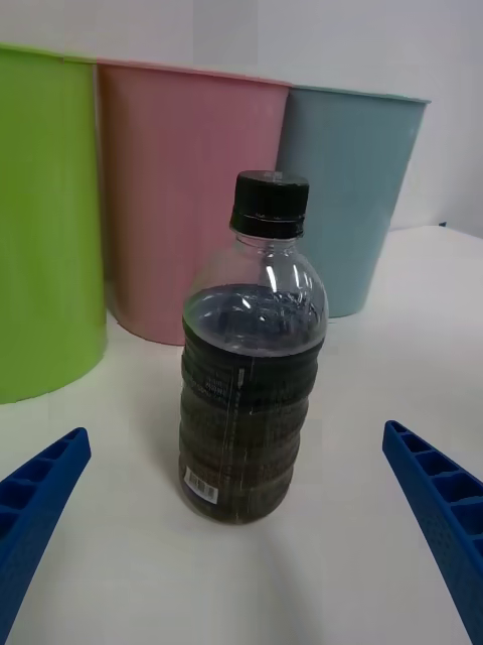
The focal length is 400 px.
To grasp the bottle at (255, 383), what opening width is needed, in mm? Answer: 63 mm
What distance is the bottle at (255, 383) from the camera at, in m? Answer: 0.170 m
